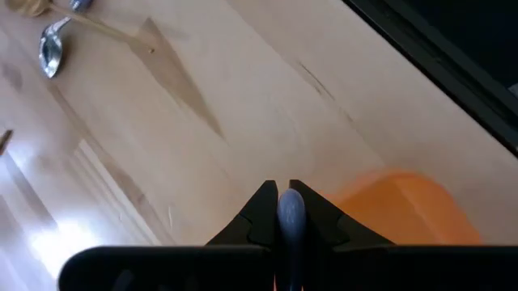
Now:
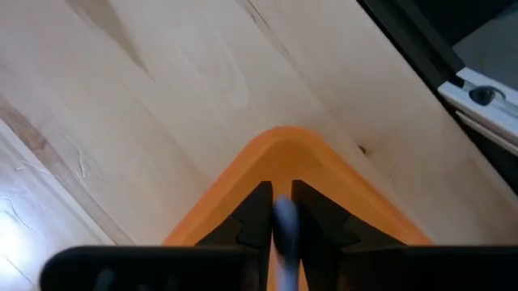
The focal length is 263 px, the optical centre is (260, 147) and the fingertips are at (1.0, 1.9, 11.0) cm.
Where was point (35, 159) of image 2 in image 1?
[135, 211]
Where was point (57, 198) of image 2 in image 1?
[148, 242]
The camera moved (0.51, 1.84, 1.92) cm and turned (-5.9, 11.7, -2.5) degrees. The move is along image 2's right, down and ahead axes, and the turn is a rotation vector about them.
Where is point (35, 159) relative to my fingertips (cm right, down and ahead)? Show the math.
Same point in image 1: (135, 211)
Lens distortion: small
With the camera's turn undone = (135, 211) rotated by (5.9, -11.7, 2.5) degrees = (62, 182)
Disparity in x = 62 - 35 = 27 px
Pixels from centre = 62 - 260 = -198 px
Depth = (focal length * move right - pixels from centre * move ahead) / disparity = (263 * 0.51 - (-198) * 1.92) / 27 = (134.13 - (-380.16)) / 27 = 514.29 / 27 = 19.0 cm
Right of the camera: about -16.5 cm
Down from the camera: about 0.9 cm
From the fingertips = (right, down, depth) - fingertips = (-16.5, 0.9, 19.0) - (1.0, 1.9, 11.0) = (-17.5, -1.0, 8.0) cm
Would the fingertips close on that exact spot? no
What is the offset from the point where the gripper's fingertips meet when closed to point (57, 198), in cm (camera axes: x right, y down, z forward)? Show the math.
Same point in image 1: (148, 242)
Lens distortion: small, but the parallax is too slight for a reliable depth
Depth: about 18.4 cm
Right of the camera: about -14.5 cm
Down from the camera: about 3.6 cm
From the fingertips = (right, down, depth) - fingertips = (-14.5, 3.6, 18.4) - (1.0, 1.9, 11.0) = (-15.5, 1.7, 7.4) cm
Would the fingertips close on that exact spot? no
